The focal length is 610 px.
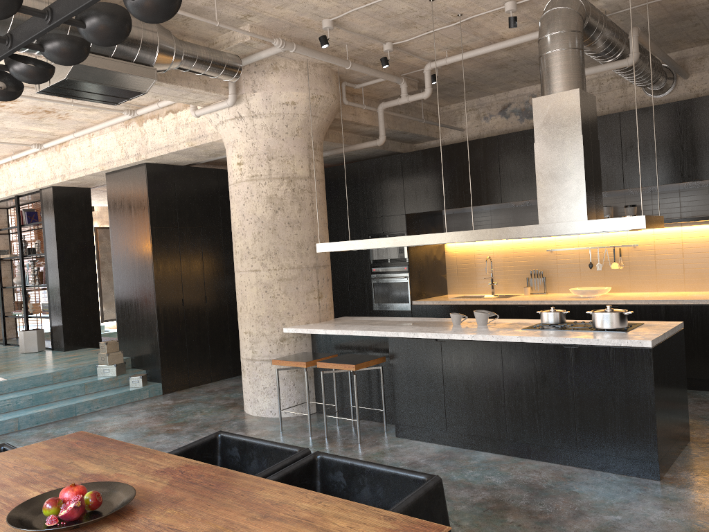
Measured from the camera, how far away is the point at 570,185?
15.3ft

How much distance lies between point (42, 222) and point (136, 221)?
2600 mm

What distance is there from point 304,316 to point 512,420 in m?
2.56

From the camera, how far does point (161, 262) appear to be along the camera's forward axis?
8.05 meters

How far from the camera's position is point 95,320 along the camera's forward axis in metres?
9.92

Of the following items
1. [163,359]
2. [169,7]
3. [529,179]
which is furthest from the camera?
[163,359]

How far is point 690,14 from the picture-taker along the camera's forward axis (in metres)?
6.04

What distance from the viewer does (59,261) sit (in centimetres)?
950

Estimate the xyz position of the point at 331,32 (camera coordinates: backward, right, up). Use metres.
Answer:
(-5.90, -0.22, 2.24)

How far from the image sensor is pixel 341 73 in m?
6.77

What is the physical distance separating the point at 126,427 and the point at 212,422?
931 millimetres

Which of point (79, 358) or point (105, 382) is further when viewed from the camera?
point (79, 358)

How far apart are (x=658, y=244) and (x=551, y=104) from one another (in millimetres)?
3658

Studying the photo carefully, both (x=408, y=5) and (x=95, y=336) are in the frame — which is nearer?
(x=408, y=5)

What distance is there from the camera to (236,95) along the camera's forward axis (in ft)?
19.9

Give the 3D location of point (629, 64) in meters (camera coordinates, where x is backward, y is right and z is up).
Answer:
(-5.49, 2.46, 1.80)

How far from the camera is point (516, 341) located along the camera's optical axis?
4700mm

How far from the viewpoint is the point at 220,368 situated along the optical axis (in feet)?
28.6

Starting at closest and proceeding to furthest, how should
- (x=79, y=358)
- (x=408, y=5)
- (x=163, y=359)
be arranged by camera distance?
1. (x=408, y=5)
2. (x=163, y=359)
3. (x=79, y=358)

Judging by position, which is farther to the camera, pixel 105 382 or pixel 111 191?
pixel 111 191

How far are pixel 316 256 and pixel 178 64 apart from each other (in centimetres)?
243

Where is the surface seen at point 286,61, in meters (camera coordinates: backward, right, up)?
(-6.19, -0.69, 2.06)

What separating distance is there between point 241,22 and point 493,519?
452 cm
